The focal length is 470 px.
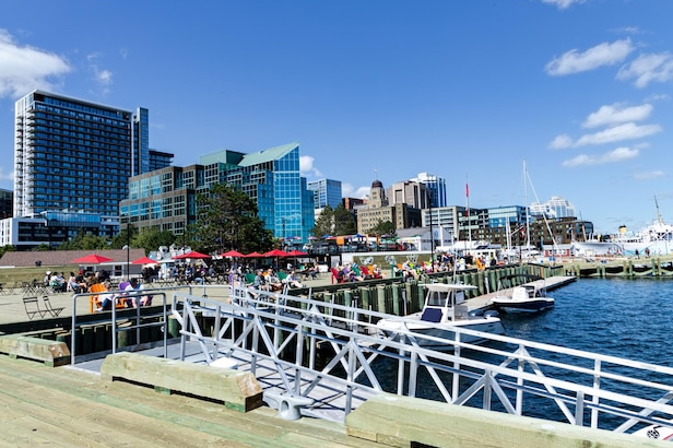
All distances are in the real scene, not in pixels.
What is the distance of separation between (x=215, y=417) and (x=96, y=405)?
5.76 feet

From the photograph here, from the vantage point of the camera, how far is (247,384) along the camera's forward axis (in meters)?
5.29

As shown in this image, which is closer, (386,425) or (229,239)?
(386,425)

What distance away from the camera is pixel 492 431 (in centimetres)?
359

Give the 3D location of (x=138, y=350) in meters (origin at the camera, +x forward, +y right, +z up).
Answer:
(11.73, -4.92, -3.13)

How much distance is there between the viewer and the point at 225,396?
5.26m

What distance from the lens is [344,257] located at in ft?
228

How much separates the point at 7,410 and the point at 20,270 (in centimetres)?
3980

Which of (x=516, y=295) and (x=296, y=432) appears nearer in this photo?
(x=296, y=432)

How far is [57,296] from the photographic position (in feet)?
88.5

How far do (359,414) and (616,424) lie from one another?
12.0m

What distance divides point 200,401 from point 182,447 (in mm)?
1250

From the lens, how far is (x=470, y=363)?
4.70m

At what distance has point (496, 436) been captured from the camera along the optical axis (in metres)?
3.56

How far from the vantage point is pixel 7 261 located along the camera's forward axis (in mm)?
49847

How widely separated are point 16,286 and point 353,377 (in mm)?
36682

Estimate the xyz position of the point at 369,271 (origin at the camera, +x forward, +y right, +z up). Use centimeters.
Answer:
(3666, 257, -369)

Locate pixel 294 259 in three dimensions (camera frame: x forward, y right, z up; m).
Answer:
(58.32, -5.19, -4.39)

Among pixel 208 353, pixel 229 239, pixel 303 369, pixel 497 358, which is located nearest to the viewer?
pixel 303 369

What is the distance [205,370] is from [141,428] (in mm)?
904

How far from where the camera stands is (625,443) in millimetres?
3122

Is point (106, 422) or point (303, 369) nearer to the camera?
point (106, 422)

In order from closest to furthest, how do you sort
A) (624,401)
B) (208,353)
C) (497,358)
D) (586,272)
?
1. (624,401)
2. (208,353)
3. (497,358)
4. (586,272)
